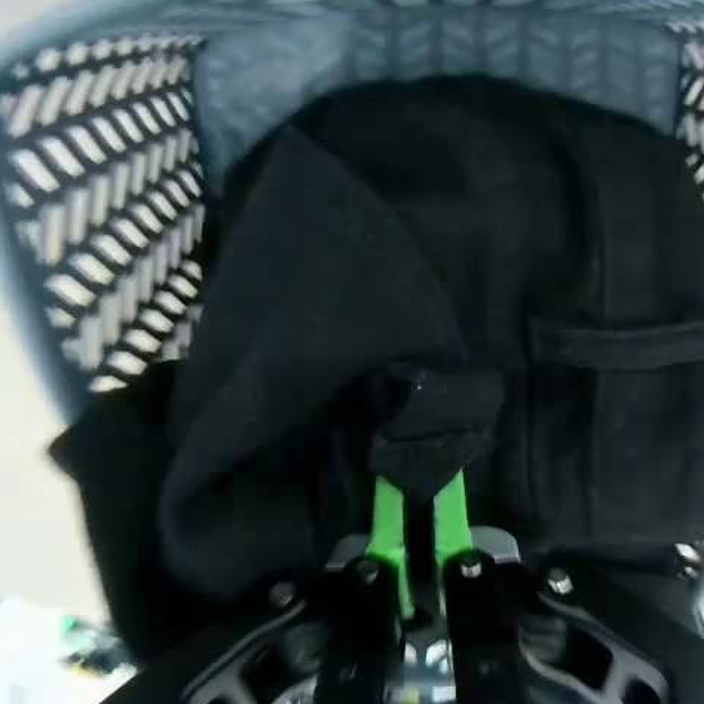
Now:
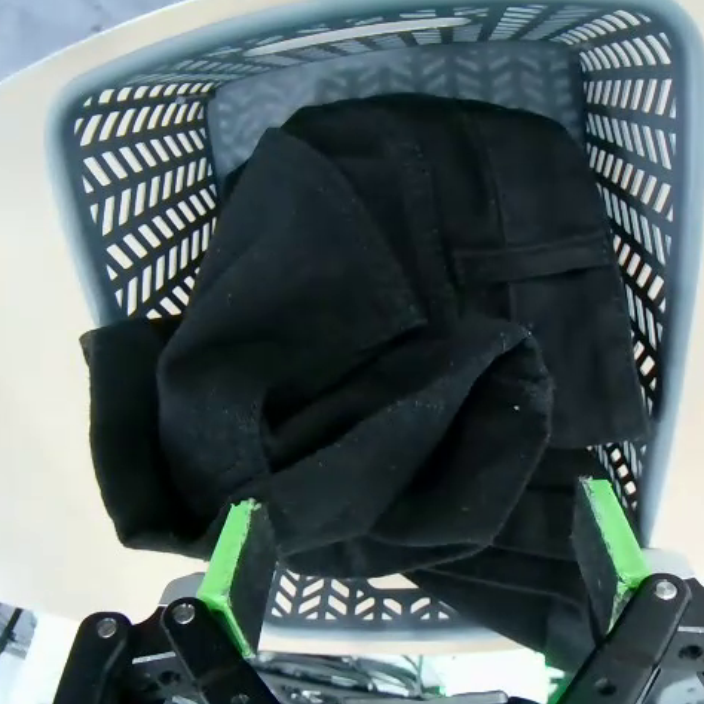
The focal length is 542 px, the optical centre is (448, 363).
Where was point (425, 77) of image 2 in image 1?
[489, 45]
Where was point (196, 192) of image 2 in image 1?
[178, 178]
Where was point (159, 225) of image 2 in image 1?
[128, 230]
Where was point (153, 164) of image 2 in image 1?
[120, 147]
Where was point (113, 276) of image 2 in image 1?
[62, 320]
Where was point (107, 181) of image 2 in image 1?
[52, 182]
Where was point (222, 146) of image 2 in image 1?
[212, 114]
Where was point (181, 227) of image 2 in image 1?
[159, 230]
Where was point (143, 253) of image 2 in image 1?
[106, 276]
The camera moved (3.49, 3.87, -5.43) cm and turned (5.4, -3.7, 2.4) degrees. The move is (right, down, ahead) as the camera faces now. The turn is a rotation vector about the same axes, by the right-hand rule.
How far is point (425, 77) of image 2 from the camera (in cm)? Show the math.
Match in image 1: (489, 45)
Lens distortion: too large to triangulate
Depth by eye ≈ 24.5 cm
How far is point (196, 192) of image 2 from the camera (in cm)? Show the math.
Match in image 1: (178, 178)
Lens distortion: too large to triangulate
Depth by eye ≈ 24.9 cm
